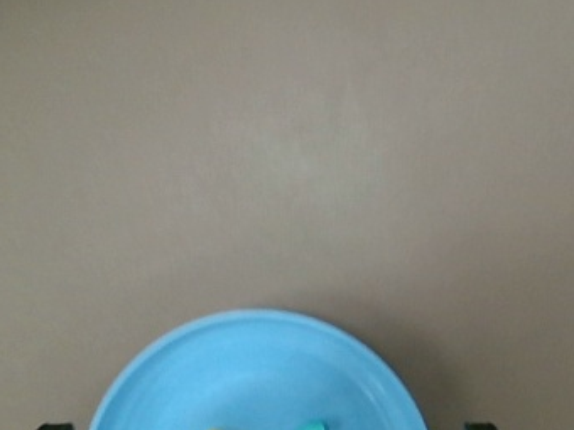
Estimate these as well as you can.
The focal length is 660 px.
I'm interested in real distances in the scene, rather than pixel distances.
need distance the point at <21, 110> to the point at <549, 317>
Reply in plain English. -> A string stretched from the point at <21, 110> to the point at <549, 317> would measure 0.342 m.
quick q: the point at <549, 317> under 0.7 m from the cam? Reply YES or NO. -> YES
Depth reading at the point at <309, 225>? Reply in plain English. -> The camera sees the point at <309, 225> at a depth of 0.392 m.
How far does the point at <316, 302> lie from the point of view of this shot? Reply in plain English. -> The distance between the camera and the point at <316, 302> comes out to 0.390 m.
